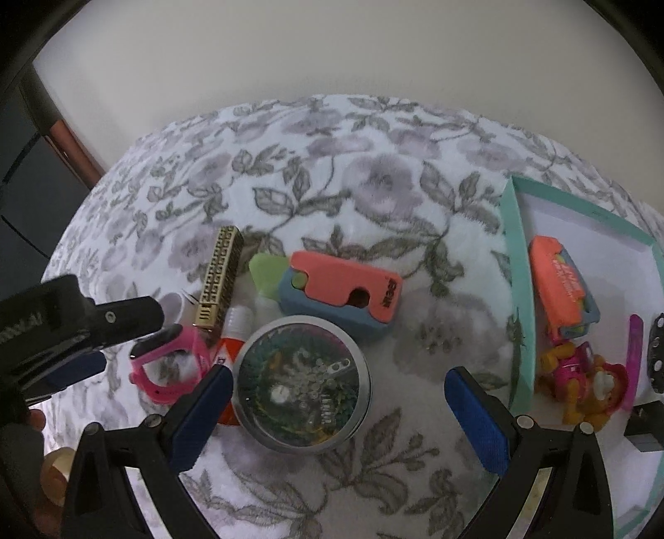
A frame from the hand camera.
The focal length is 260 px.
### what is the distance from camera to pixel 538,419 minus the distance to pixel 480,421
1.2 inches

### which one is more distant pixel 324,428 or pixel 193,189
Pixel 193,189

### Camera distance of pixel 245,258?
7.4 inches

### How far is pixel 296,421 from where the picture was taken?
4.3 inches

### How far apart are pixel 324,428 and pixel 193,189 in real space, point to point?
11.0 inches

